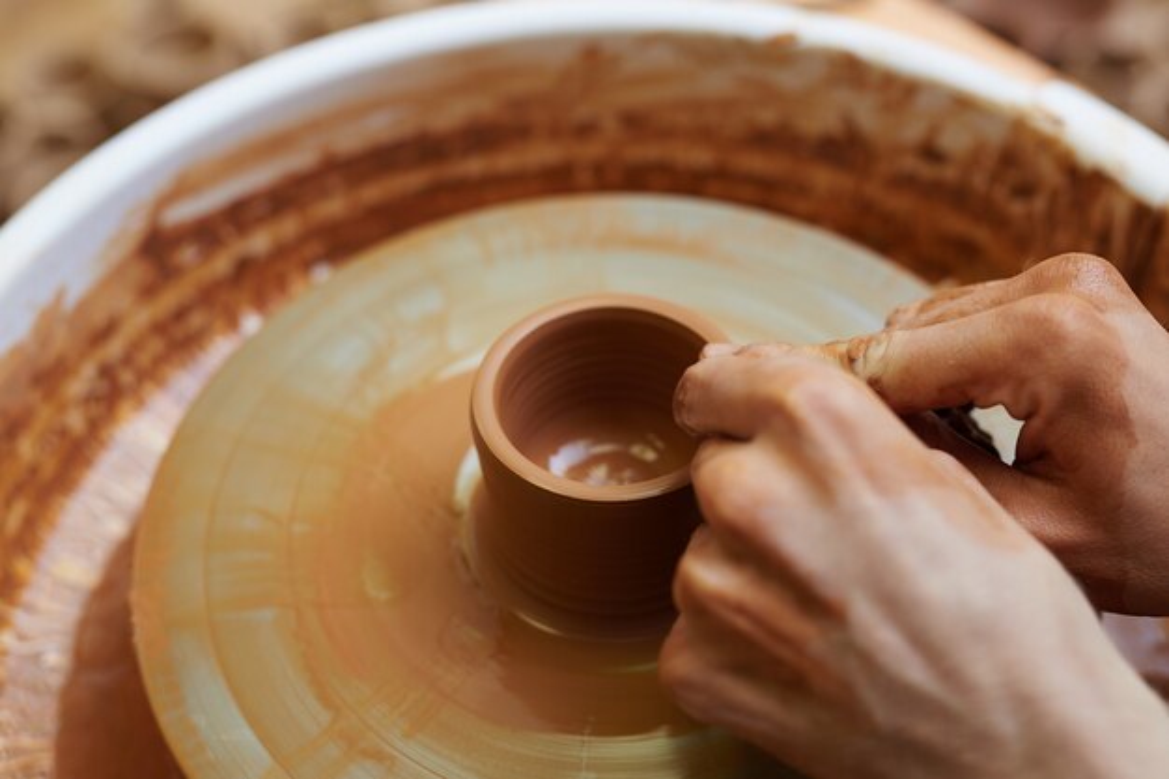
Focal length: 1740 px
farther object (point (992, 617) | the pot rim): pot rim
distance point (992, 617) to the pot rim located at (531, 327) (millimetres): 172
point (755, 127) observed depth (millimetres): 685
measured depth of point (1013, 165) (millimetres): 646
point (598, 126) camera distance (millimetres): 693
